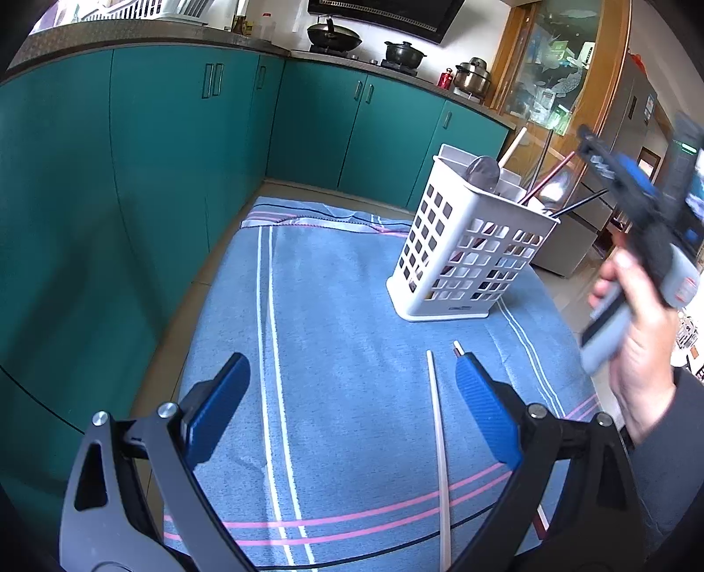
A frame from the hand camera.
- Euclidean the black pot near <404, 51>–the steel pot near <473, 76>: 497 mm.
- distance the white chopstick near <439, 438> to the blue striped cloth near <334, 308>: 162 mm.
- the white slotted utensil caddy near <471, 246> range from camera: 223 mm.
